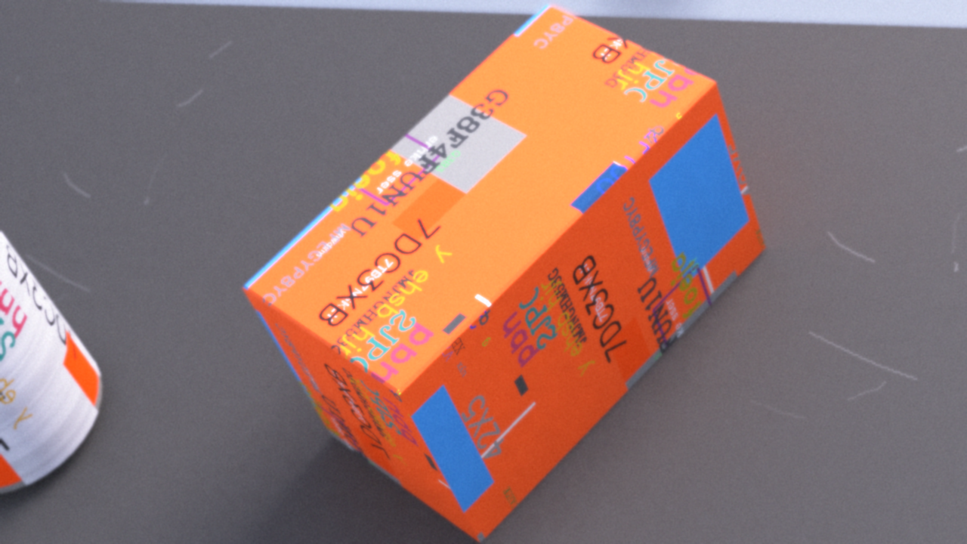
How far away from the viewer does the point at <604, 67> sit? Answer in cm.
57 cm.
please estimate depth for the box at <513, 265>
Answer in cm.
54 cm.
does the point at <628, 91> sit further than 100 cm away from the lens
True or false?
False.
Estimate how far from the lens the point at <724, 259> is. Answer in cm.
60 cm.
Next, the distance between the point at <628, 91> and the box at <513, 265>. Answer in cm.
6 cm.
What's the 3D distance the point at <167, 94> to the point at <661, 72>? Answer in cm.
24 cm.
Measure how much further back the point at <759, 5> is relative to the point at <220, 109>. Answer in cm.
134 cm.
